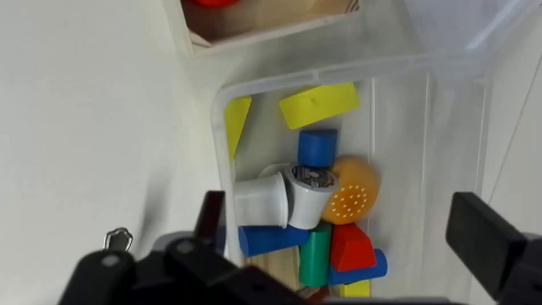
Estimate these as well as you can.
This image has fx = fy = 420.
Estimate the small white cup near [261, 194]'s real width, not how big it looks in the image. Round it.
5 cm wide.
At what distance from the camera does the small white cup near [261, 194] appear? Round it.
It's 36 cm away.
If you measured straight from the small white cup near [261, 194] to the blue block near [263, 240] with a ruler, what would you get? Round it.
I'd say 5 cm.
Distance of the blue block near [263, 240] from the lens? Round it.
Maybe 37 cm.
